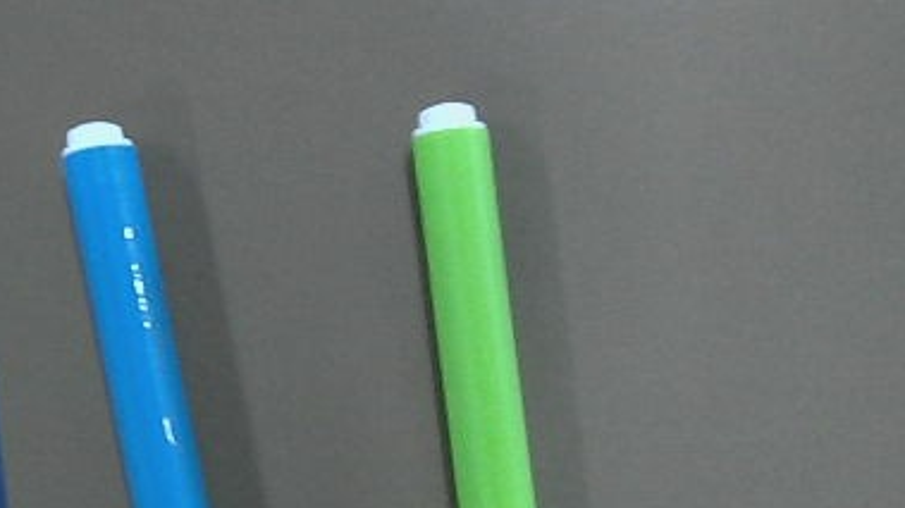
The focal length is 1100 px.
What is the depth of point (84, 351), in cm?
23.8
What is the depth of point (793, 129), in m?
0.227
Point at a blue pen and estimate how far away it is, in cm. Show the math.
Pixel: (113, 230)
Edges: (122, 453), (195, 438)
Span in pixels = √((195 - 122)² + (453 - 438)²) = 75 px
Actual span ≈ 1.5 cm
Depth = focal length · actual span / span in pixels = 1100 · 1.5 / 75 = 22.0 cm
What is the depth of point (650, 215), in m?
0.229
